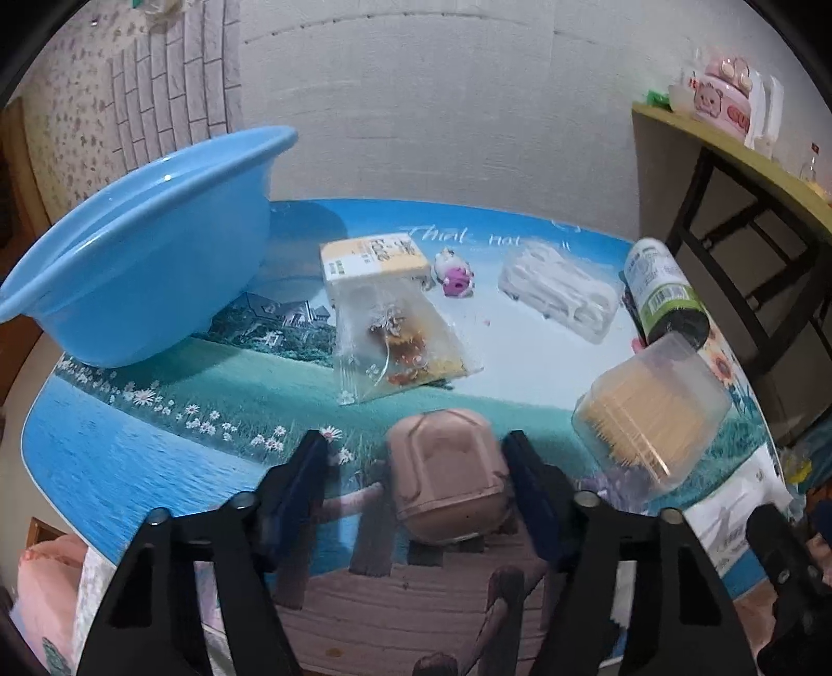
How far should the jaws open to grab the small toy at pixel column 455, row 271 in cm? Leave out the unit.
2.2
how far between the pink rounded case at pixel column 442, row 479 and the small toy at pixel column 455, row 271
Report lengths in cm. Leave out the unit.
13.2
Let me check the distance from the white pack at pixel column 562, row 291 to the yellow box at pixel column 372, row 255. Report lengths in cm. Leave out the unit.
12.0
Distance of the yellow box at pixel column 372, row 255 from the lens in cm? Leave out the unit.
18.6
